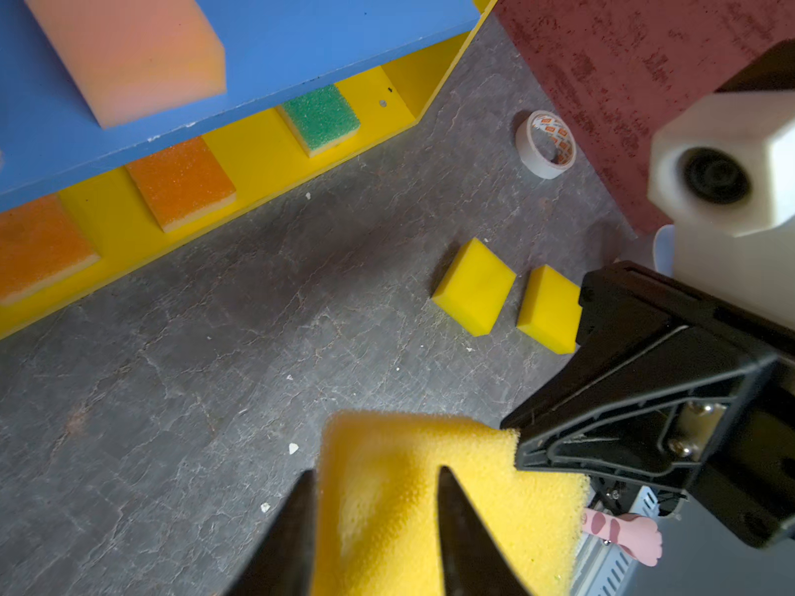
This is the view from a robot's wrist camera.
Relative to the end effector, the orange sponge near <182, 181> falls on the left.
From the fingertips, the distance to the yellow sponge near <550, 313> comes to 388 millimeters.
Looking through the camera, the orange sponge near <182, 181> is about 295 millimeters away.
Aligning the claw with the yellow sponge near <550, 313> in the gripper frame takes 220 millimeters to the right and 116 millimeters down.
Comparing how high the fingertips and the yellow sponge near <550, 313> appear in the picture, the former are lower.
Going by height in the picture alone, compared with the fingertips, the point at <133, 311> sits higher.
